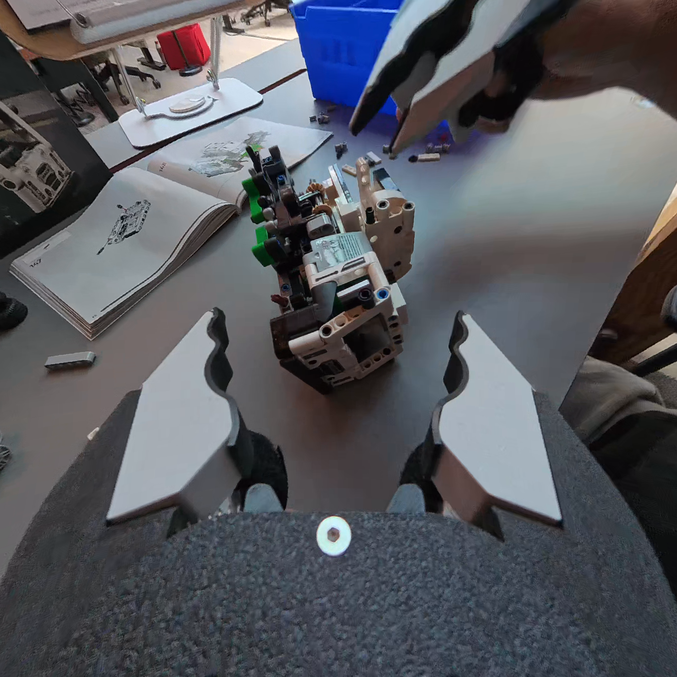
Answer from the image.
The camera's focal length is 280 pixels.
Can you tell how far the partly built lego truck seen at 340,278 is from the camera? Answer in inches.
5.8in
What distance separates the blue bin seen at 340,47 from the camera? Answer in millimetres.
376mm
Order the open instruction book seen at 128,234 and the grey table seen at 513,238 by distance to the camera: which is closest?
the grey table
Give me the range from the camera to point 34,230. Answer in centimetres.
33.5cm
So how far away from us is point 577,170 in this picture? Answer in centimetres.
29.6cm
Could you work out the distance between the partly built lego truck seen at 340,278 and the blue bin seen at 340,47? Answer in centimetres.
42.1cm
